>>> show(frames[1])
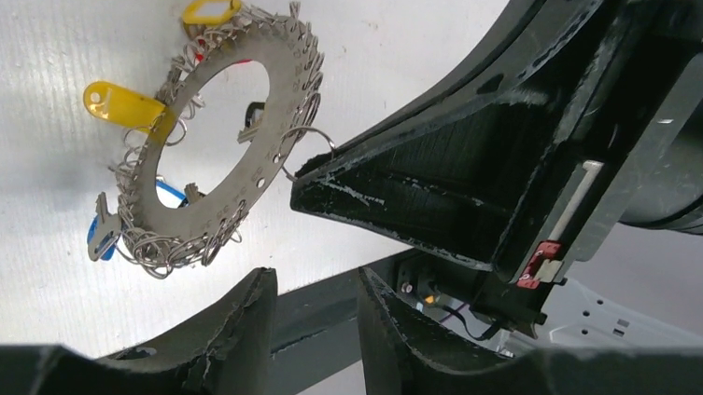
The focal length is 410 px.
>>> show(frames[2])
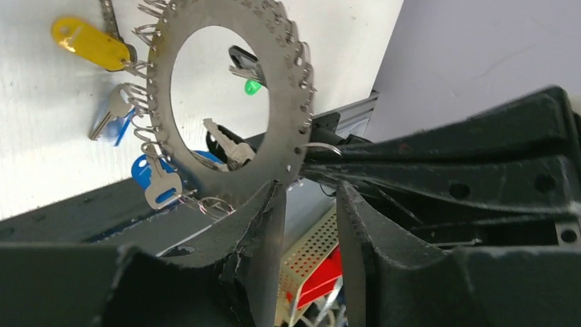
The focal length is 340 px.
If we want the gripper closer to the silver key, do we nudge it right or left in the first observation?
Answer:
left
